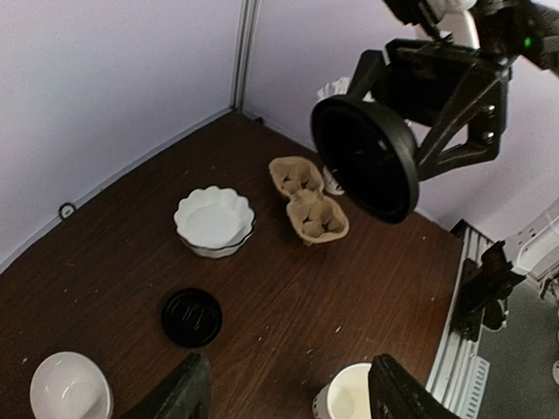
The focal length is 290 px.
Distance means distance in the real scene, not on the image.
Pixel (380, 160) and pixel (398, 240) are 47 cm apart.
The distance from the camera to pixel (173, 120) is 65 cm.
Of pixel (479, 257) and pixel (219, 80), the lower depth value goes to pixel (479, 257).
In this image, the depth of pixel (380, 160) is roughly 17 cm.
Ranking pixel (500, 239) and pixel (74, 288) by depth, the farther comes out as pixel (500, 239).
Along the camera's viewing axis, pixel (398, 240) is 59 cm out.
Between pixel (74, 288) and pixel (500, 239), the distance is 94 cm.
